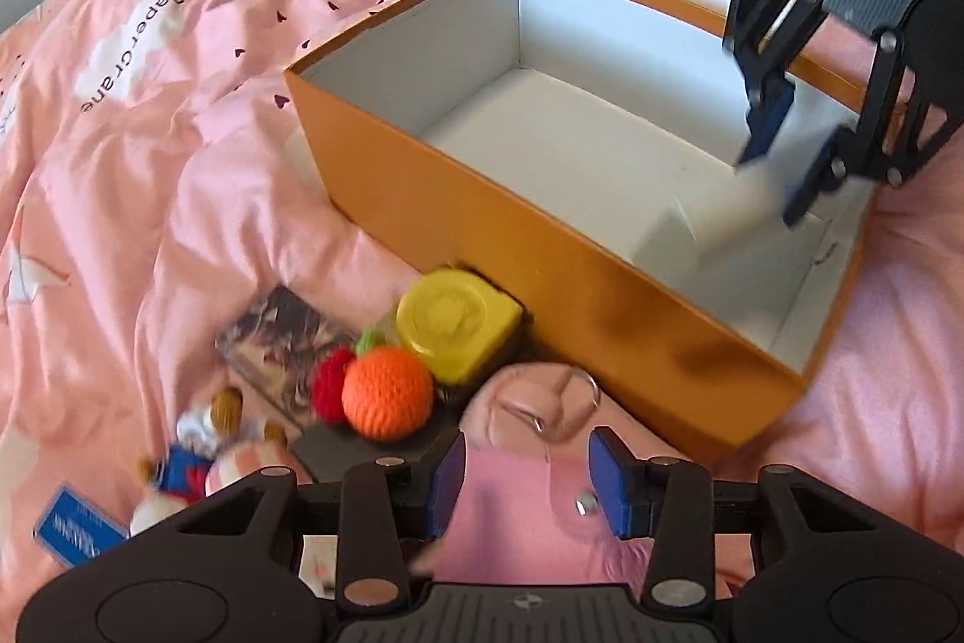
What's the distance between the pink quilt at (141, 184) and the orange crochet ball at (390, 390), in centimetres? Looks like 29.8 centimetres.
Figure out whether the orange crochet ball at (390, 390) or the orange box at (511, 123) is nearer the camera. That's the orange crochet ball.
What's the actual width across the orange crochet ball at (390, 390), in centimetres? 4.1 centimetres or so.
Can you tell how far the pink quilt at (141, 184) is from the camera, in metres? It's roughly 0.321 metres from the lens.
